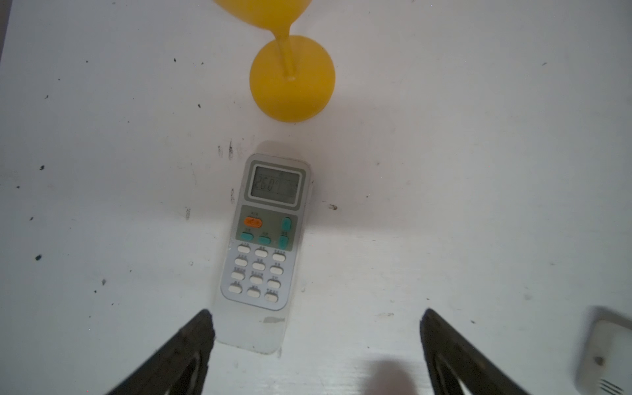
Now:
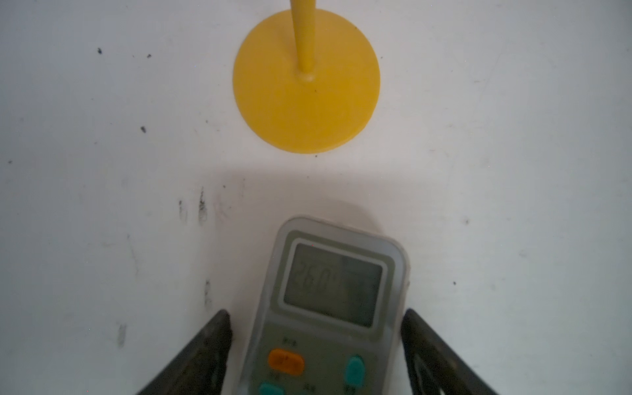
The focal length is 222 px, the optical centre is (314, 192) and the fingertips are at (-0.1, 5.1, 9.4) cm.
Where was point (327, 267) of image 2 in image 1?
[272, 178]
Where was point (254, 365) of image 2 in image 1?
[237, 224]
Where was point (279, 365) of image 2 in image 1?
[249, 224]
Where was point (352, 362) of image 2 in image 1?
[285, 220]
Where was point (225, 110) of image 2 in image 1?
[244, 96]
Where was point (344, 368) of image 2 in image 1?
[281, 223]
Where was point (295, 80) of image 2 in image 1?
[284, 80]
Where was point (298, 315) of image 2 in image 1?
[258, 201]
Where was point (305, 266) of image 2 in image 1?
[261, 178]
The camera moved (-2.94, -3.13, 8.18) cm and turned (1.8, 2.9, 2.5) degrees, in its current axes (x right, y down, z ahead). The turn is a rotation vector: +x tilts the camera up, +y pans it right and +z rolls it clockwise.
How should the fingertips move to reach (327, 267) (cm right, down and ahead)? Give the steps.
Match in image 1: (272, 178)
Lens distortion: small, but non-square pixels can throw off triangulation
Depth ~ 8.7 cm
Right of the camera ~ 0.5 cm
Down from the camera ~ 2.7 cm
Offset = (right, down, depth) - fingertips = (0.5, 2.7, 8.7) - (-0.1, 5.1, 9.4) = (0.6, -2.4, -0.7) cm
Would closing now pinch that exact spot? no
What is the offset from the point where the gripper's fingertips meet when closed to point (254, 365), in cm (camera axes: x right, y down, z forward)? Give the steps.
Match in image 1: (237, 224)
Lens distortion: small
Without the rotation = (237, 224) rotated by (-1.8, -2.9, -2.5) degrees = (225, 236)
Parallax in y = 236 - 365 = -129 px
Pixels from centre = 236 - 192 = 44 px
Depth = (focal length * move down - pixels from centre * move ahead) / parallax = (222 * (-3.13) - 44 * 8.18) / (-129) = (-694.86 - 359.92) / (-129) = -1054.78 / (-129) = 8.2 cm
Right of the camera ~ -2.2 cm
Down from the camera ~ 6.0 cm
Offset = (right, down, depth) - fingertips = (-2.2, 6.0, 8.2) - (-0.1, 5.1, 9.4) = (-2.1, 0.9, -1.2) cm
Would closing now pinch that exact spot? maybe
